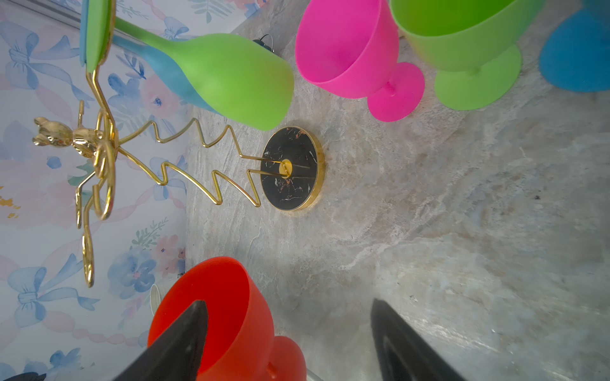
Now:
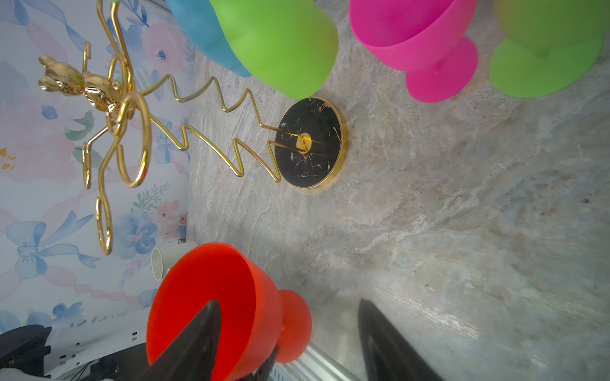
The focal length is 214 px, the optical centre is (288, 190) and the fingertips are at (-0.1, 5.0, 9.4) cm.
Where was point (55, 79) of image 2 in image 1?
[47, 135]
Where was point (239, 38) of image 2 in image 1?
[203, 86]
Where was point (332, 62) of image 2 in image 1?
[290, 95]
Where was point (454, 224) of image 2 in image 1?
[427, 232]
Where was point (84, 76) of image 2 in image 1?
[74, 129]
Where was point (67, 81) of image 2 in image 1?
[57, 135]
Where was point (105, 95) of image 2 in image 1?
[91, 144]
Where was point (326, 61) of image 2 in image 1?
[283, 97]
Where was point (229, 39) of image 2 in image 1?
[195, 87]
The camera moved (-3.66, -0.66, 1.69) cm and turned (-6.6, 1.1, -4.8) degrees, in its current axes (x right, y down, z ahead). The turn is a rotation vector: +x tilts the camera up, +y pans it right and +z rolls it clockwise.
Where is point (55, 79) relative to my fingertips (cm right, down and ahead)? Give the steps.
In image 1: (47, 135)
Lens distortion: small
Corrected for the turn = (47, 135) rotated by (6.6, -1.1, 4.8) degrees = (33, 84)
Disparity in x = 33 - 55 = -22 px
Pixels from centre = 33 - 288 = -255 px
Depth = (focal length * move right - pixels from centre * move ahead) / disparity = (214 * (-3.66) - (-255) * 1.69) / (-22) = (-783.24 - (-430.95)) / (-22) = -352.29 / (-22) = 16.0 cm
Right of the camera ~ -17.5 cm
Down from the camera ~ -7.8 cm
From the fingertips = (right, down, depth) - fingertips = (-17.5, -7.8, 16.0) - (-0.1, 5.0, 9.4) = (-17.4, -12.8, 6.6) cm
Would closing now pinch that exact spot? no
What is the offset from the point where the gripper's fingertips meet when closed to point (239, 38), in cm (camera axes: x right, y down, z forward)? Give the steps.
In image 1: (203, 86)
Lens distortion: small
Corrected for the turn = (203, 86) rotated by (6.6, -1.1, 4.8) degrees = (203, 45)
Disparity in x = 203 - 239 = -36 px
Pixels from centre = 203 - 288 = -85 px
Depth = (focal length * move right - pixels from centre * move ahead) / disparity = (214 * (-3.66) - (-85) * 1.69) / (-36) = (-783.24 - (-143.65)) / (-36) = -639.59 / (-36) = 17.8 cm
Right of the camera ~ -4.1 cm
Down from the camera ~ -11.9 cm
From the fingertips = (right, down, depth) - fingertips = (-4.1, -11.9, 17.8) - (-0.1, 5.0, 9.4) = (-4.0, -16.9, 8.4) cm
Would closing now pinch that exact spot? no
